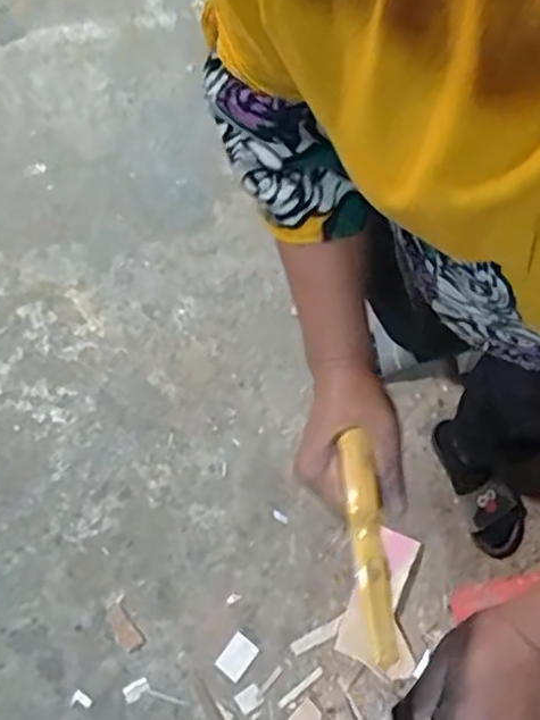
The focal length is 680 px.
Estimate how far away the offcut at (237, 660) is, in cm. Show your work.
Edges: (249, 639), (224, 675)
Physical span ≈ 7.5 cm
Span in the image = sqrt((249 - 224)^2 + (675 - 639)^2) = 44 px
Distance from the camera = focal length * physical span / span in the image = 680 * 7.5 / 44 = 115.9 cm
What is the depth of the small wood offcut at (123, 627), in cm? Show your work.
Edges: (108, 607), (138, 649)
Physical span ≈ 9.0 cm
Span in the image = sqrt((138 - 108)^2 + (649 - 607)^2) = 52 px
Distance from the camera = focal length * physical span / span in the image = 680 * 9.0 / 52 = 117.7 cm
